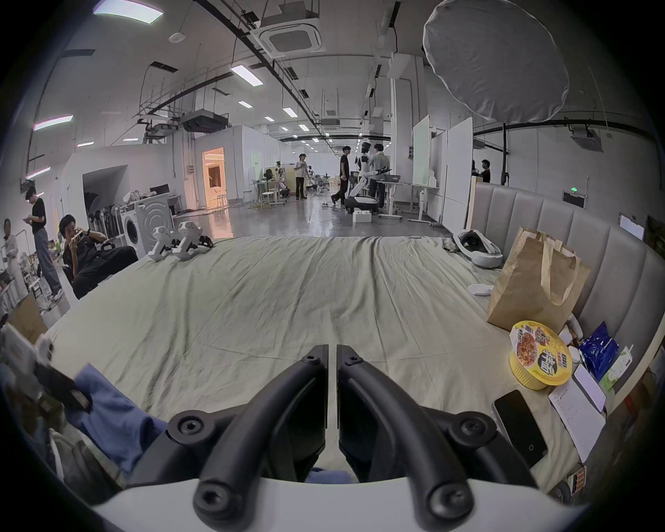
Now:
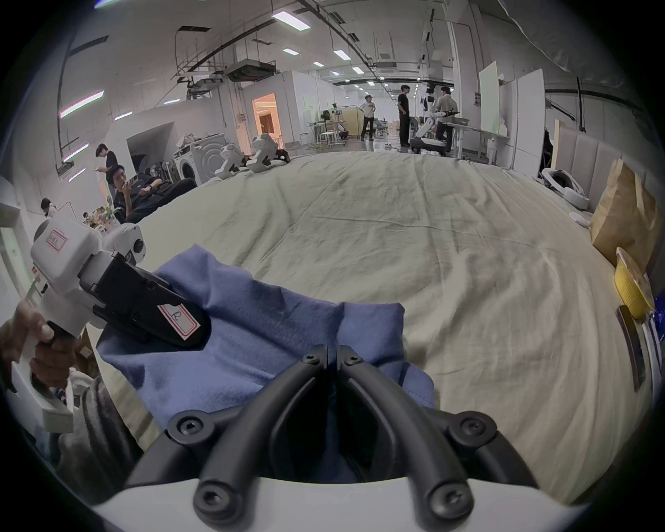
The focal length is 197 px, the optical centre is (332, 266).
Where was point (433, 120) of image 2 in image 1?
[366, 178]
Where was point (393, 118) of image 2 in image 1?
[335, 173]
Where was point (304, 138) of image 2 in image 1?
[247, 195]
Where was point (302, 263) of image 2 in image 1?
[187, 389]
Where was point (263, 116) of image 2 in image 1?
[212, 168]
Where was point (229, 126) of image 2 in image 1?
[178, 177]
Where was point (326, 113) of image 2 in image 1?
[269, 172]
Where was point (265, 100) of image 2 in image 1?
[214, 153]
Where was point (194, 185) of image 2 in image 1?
[133, 255]
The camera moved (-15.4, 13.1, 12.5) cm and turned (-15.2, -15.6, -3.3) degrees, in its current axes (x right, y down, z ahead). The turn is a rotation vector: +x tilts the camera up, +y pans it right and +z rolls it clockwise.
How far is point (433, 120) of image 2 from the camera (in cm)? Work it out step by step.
Same point in image 1: (366, 178)
Lens distortion: too large to triangulate
Depth by eye ≈ 278.9 cm
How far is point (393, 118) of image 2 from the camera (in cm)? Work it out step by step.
Same point in image 1: (335, 173)
Lens distortion: too large to triangulate
Depth by eye ≈ 502.4 cm
